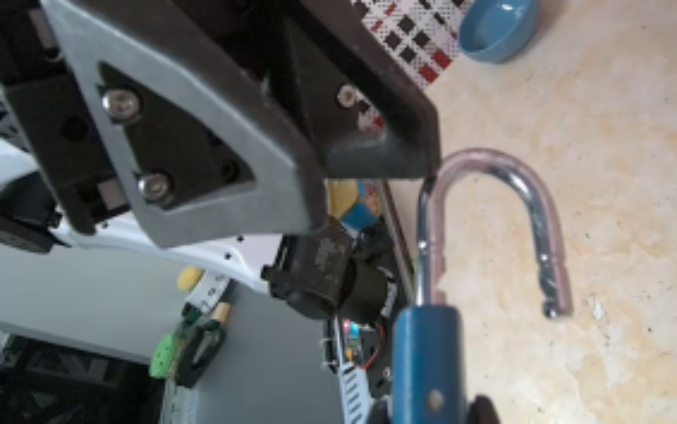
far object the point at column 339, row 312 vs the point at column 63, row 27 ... point at column 339, row 312
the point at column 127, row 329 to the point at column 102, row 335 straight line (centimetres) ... 5
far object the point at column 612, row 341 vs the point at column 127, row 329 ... point at column 127, row 329
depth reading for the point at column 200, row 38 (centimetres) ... 10
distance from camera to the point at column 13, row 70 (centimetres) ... 13
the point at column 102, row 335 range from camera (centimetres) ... 103
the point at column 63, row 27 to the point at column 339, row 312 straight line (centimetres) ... 42
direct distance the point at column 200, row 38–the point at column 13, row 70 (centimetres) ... 6
